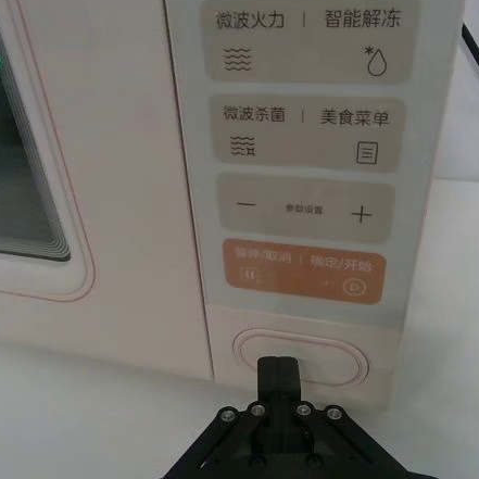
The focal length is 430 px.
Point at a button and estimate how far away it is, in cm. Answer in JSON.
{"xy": [329, 362], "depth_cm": 18.1}
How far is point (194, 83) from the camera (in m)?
0.132
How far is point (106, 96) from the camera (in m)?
0.142
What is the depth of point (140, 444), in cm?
19.3
